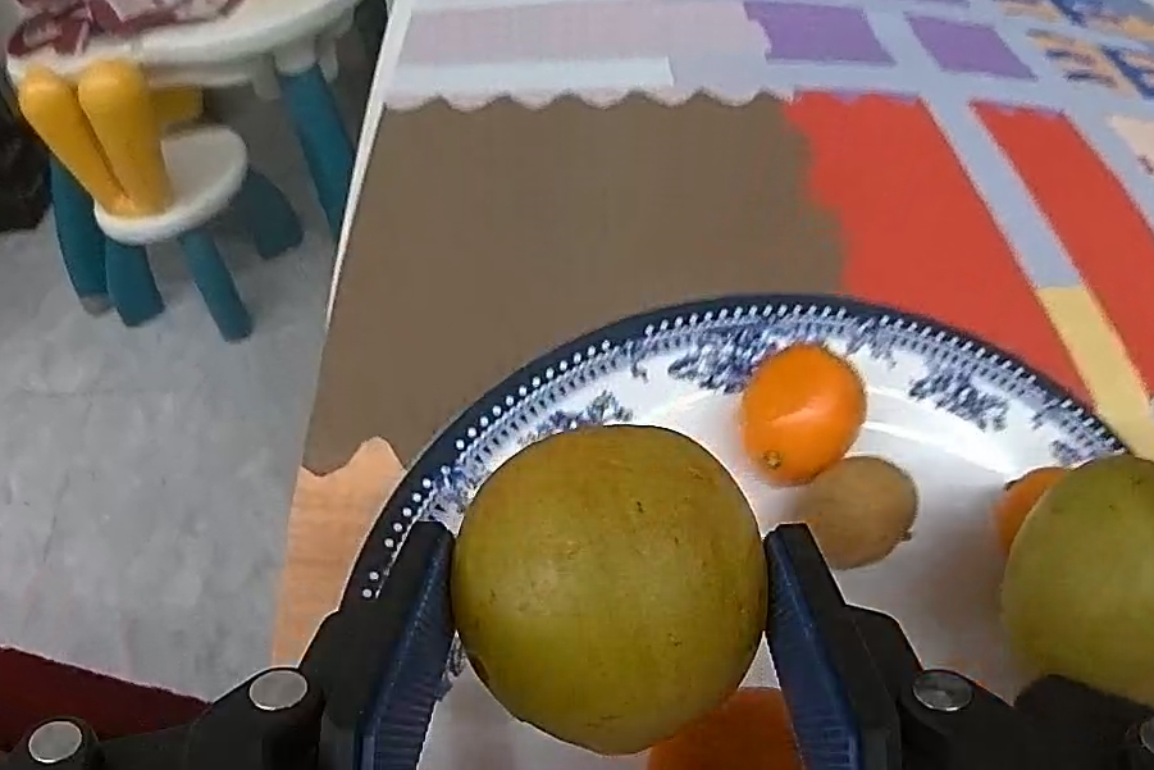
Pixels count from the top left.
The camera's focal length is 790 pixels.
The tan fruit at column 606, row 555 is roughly 4.5 cm across.
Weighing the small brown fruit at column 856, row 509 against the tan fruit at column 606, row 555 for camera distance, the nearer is the tan fruit.
